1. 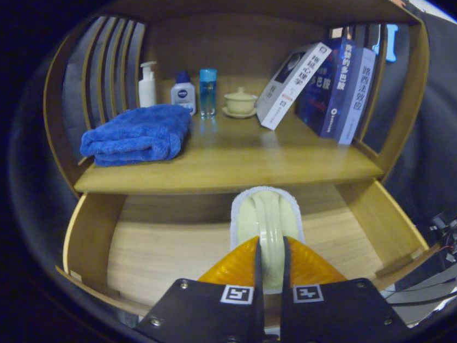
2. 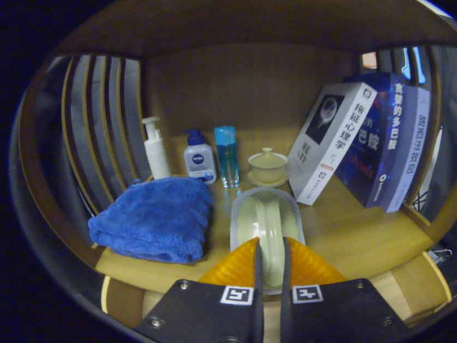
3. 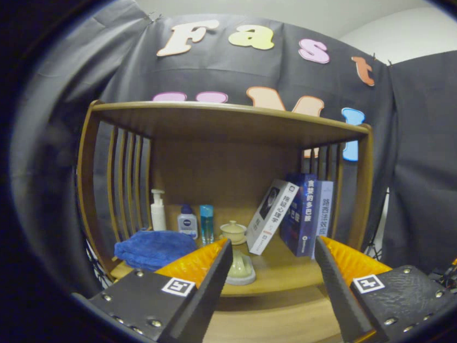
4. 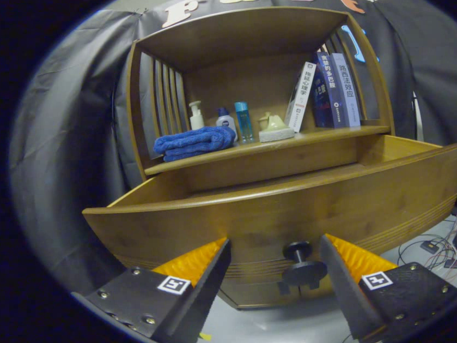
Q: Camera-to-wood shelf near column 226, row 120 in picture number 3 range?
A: Approximately 13.3 in
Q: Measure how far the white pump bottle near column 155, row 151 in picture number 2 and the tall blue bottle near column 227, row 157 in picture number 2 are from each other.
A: Approximately 6.2 in
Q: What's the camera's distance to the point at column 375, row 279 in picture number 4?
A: Approximately 1.9 in
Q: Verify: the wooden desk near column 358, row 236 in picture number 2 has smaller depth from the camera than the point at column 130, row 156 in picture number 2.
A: Yes
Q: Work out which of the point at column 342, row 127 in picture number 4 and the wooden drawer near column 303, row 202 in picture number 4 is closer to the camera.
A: The wooden drawer near column 303, row 202 in picture number 4
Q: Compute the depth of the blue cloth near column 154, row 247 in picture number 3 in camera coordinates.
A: Approximately 14.2 in
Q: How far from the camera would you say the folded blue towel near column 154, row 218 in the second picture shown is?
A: Approximately 8.4 in
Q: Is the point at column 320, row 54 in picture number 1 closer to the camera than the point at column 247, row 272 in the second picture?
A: No
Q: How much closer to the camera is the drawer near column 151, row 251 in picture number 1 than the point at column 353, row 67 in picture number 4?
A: 1.9 in
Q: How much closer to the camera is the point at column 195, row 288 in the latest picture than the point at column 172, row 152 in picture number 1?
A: 7.3 in
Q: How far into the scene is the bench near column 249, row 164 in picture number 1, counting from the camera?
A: Approximately 10.1 in
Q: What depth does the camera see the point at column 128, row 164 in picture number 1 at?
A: Approximately 10.4 in
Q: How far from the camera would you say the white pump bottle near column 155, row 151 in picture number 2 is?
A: Approximately 14.2 in
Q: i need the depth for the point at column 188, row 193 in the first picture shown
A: Approximately 8.7 in
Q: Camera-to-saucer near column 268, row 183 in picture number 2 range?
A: Approximately 13.6 in
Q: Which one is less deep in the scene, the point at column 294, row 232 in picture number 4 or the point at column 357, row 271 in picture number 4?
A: The point at column 357, row 271 in picture number 4
